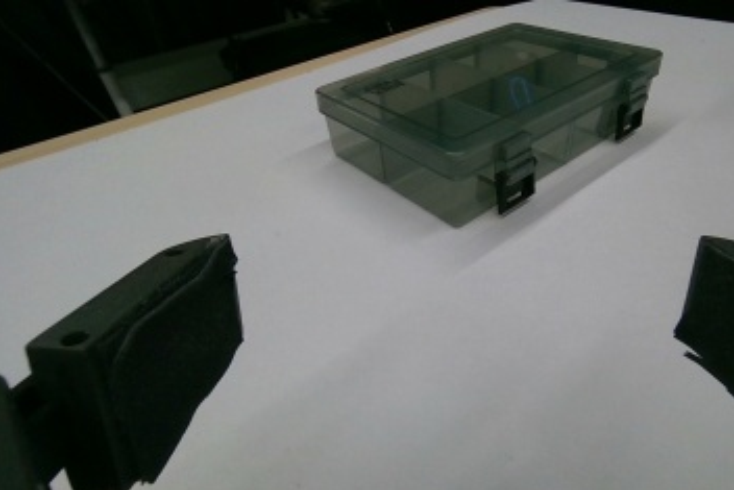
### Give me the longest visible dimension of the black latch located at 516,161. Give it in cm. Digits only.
3.9

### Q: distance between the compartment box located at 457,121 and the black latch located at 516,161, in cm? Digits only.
4.8

